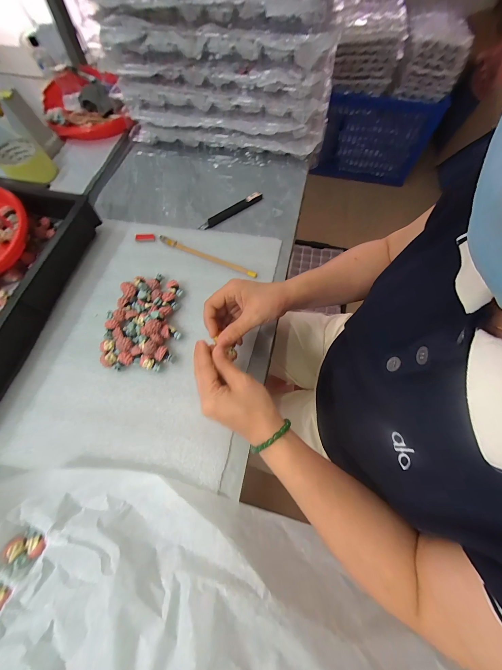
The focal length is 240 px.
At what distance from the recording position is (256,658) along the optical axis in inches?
8.53

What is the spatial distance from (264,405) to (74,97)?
836 millimetres

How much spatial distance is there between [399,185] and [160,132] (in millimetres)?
1823

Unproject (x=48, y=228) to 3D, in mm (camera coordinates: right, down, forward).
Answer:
(-359, -189, 432)

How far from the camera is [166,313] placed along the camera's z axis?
0.361 metres

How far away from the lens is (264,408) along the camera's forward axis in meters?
0.239

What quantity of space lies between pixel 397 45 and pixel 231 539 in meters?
2.045

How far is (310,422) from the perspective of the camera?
456 mm

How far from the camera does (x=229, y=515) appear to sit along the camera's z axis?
0.272 meters

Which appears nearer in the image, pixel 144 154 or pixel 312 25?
pixel 312 25

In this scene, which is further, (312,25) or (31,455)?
(312,25)

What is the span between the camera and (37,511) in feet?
0.865

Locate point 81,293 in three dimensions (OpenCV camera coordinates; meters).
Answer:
(-0.284, -0.069, 0.408)

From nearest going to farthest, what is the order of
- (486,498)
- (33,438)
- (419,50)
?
(486,498) → (33,438) → (419,50)

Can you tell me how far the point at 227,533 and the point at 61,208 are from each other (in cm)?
54.3

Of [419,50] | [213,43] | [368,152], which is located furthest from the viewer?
[368,152]

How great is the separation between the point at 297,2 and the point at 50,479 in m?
0.698

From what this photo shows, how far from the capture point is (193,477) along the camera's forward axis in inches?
11.44

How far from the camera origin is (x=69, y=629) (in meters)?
0.224

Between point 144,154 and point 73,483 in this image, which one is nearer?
point 73,483

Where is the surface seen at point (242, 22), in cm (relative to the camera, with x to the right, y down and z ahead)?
(-1.3, -47.2, 36.9)

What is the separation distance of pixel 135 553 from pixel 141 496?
0.162ft

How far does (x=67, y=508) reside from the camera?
0.269m
